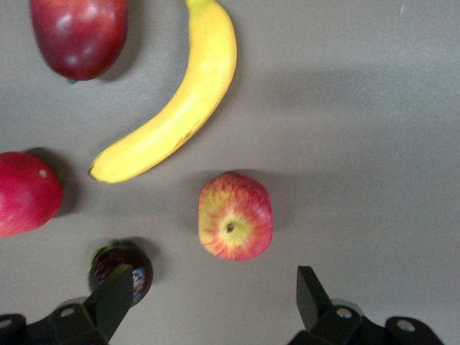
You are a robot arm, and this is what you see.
Q1. How far does the hand have to reach forward to get level with the plain red fruit in centimeters? No need to be exact.
A1. The plain red fruit is 7 cm ahead.

Q2. You're looking through the wrist camera. How would you move to aim straight at the plain red fruit in centimeters? No need to be exact.
A2. Move 16 cm left and 4 cm up.

